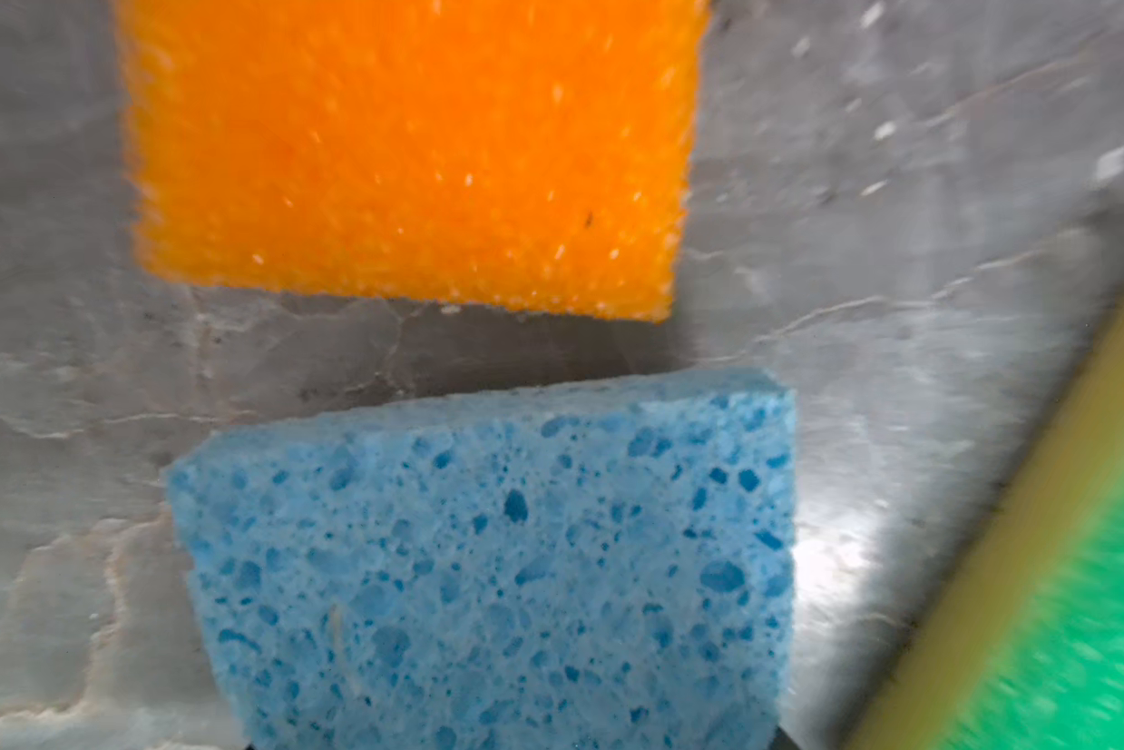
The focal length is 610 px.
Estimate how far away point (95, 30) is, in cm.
9.1
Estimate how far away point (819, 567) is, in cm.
10.4
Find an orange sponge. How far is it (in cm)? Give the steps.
Location: (414, 63)
Endpoints: (129, 103), (693, 103)
Span in pixels = 693 - 129 = 564 px
Physical span: about 6.7 cm
Distance = focal length * physical span / span in pixels = 610 * 6.7 / 564 = 7.2 cm
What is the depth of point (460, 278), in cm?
7.7
